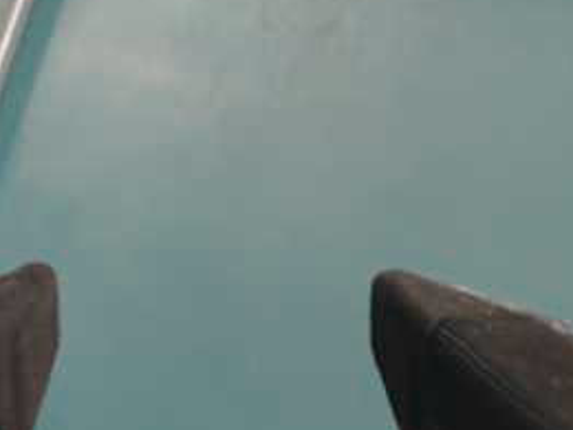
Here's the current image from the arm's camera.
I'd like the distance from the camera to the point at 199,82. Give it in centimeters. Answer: roughly 33.5 cm
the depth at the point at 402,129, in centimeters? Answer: roughly 33.4 cm
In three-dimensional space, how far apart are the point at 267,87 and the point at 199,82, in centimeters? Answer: roughly 1.6 cm
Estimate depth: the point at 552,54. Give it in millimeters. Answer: roughly 352 mm
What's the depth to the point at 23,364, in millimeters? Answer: roughly 145 mm
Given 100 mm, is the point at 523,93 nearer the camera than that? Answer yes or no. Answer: no
